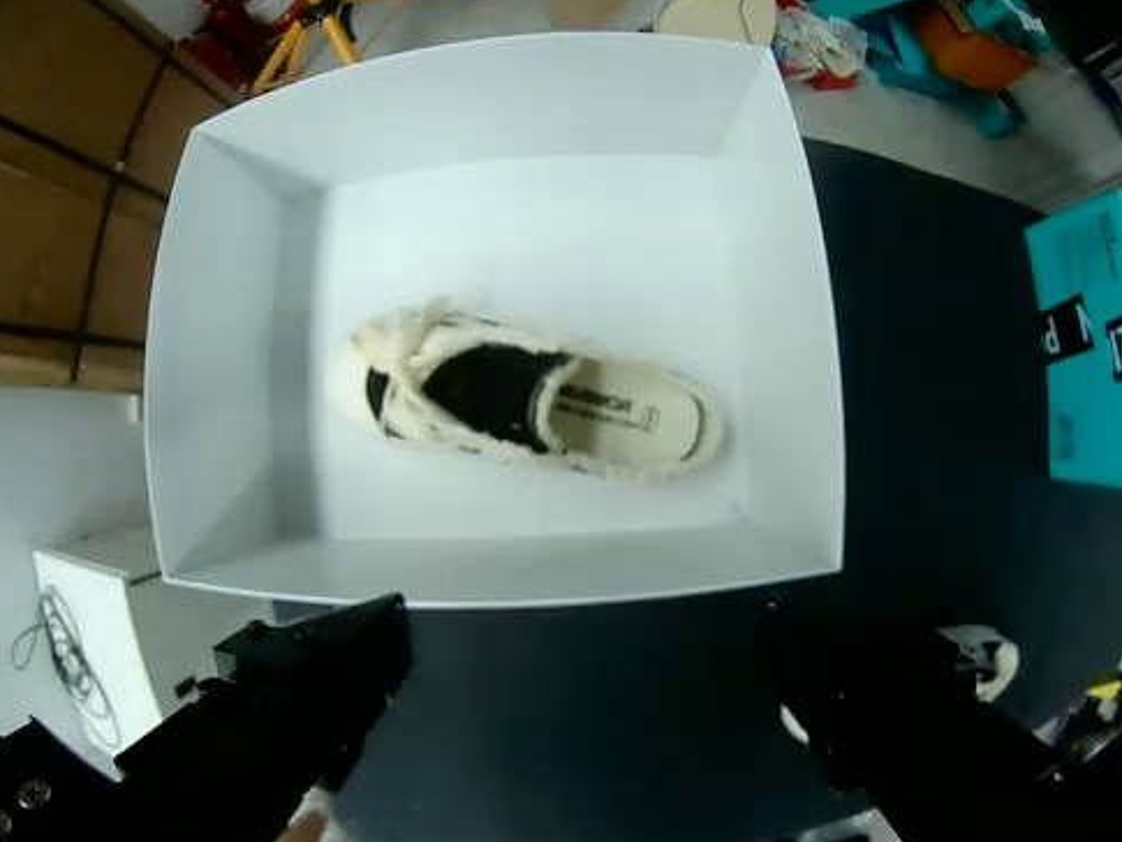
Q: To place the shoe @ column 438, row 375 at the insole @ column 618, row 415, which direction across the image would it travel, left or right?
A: Right
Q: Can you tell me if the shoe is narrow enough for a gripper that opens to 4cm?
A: No
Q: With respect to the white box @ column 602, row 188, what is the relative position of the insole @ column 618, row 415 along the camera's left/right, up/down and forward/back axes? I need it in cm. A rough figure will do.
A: Right: 1cm, down: 18cm, back: 2cm
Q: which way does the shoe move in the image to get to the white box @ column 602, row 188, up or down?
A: Up
